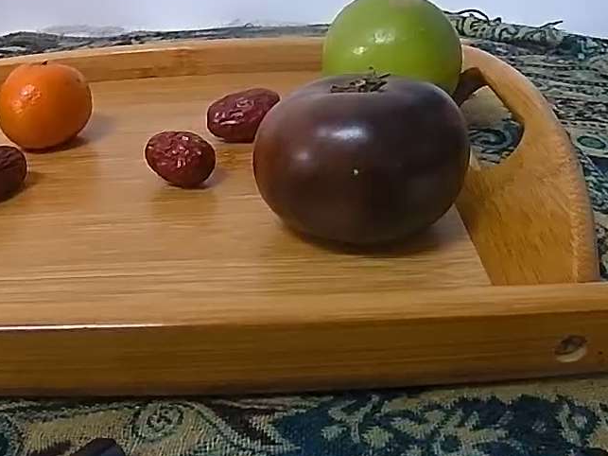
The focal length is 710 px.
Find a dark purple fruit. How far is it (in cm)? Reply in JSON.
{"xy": [356, 158], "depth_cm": 19.0}
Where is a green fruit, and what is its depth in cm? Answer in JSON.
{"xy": [397, 34], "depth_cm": 26.3}
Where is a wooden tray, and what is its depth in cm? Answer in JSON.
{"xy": [103, 282], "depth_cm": 19.7}
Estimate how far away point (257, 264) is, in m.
0.21
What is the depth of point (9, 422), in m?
0.16
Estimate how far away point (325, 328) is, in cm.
15.7
